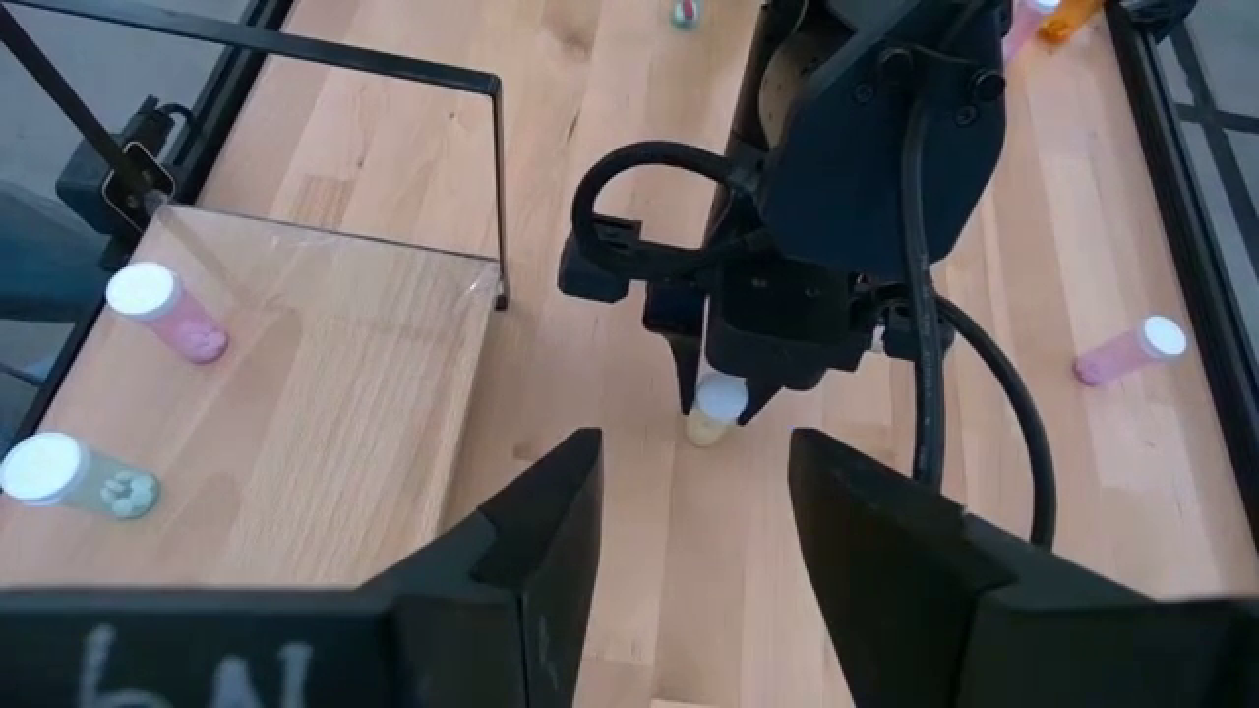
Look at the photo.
**Question:** Which image half, right or left, should the arm drop a lid in so it is on the other side from the pink bottle at [146, 295]?
**Answer:** right

**Question:** For the longest reach from an image edge to the small bottle at [54, 472], should the arm enter from the right or left edge?
**Answer:** right

**Question:** Suppose two copies of the pink bottle at [146, 295] slid sideways at the same speed in opposite directions. Which way, left or right, is the one that exits the photo first going?
**Answer:** left

